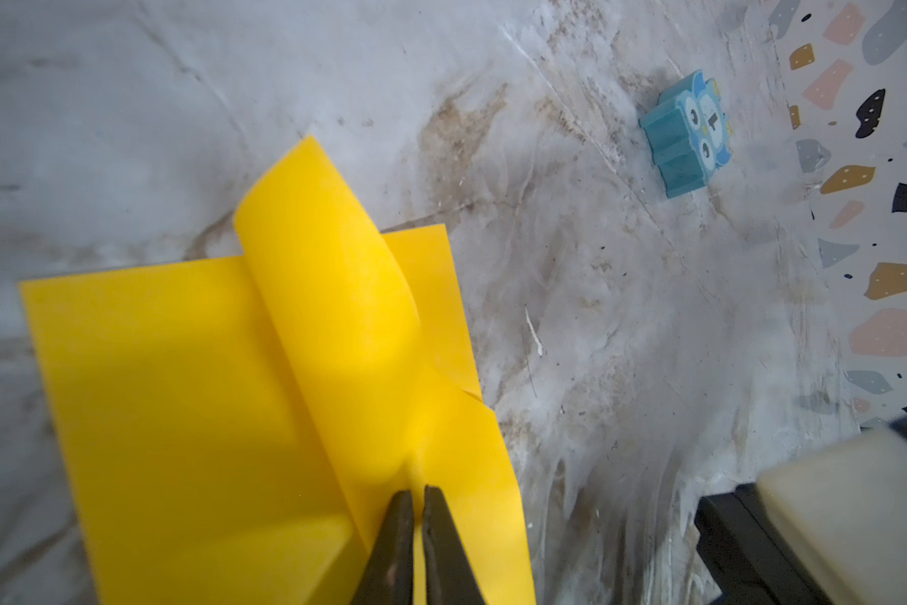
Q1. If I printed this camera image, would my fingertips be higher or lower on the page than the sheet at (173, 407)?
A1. lower

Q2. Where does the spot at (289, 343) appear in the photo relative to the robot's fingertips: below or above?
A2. above

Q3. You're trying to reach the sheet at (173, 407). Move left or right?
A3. left

